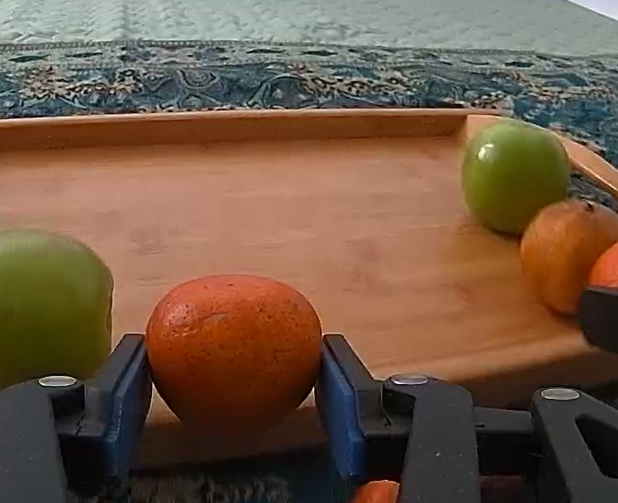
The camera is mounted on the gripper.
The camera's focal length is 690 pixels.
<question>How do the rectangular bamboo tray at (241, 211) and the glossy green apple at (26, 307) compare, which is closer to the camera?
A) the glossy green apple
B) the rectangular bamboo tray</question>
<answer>A) the glossy green apple</answer>
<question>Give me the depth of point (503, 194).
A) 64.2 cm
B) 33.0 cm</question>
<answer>B) 33.0 cm</answer>
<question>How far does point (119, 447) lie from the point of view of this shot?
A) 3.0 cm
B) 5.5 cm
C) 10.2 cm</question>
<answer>C) 10.2 cm</answer>
